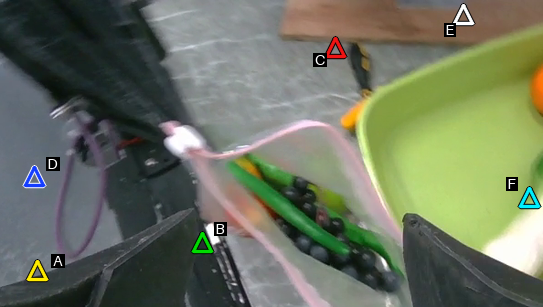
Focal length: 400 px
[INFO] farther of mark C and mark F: mark C
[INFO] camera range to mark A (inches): 21.7
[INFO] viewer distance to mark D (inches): 24.5
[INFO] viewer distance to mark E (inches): 22.0
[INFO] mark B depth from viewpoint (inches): 20.3
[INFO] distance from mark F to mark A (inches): 24.9
